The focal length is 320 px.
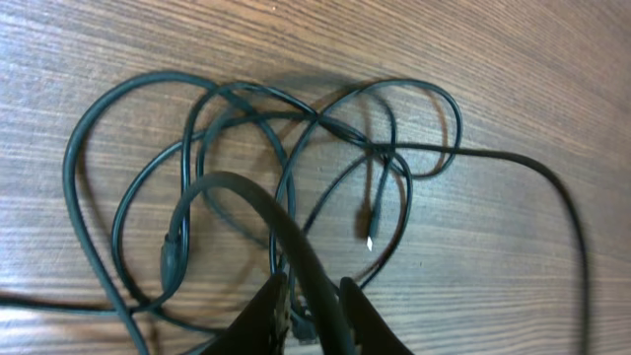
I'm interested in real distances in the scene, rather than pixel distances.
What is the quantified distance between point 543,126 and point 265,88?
22.8 centimetres

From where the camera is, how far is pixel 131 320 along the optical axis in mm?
151

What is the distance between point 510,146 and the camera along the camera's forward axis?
24.1cm

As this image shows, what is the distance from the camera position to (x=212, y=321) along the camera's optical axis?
0.172 meters

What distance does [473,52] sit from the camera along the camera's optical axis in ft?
0.675

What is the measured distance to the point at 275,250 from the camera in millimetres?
177

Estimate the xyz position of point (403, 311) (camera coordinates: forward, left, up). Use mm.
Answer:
(233, -64, -97)

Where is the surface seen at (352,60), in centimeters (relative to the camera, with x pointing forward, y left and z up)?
(17.1, -2.0, 6.3)

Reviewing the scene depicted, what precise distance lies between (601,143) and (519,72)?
0.144 m

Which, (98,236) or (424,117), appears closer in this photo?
(98,236)

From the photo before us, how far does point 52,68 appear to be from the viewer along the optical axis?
0.121 metres

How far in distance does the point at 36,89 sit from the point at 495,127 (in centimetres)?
26.0

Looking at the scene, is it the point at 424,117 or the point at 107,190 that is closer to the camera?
the point at 107,190

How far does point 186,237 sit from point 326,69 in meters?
0.110

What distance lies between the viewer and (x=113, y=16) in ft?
0.410

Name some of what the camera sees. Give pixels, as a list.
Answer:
- cables (317, 118)

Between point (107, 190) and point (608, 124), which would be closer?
point (107, 190)

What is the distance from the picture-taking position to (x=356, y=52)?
17.2cm
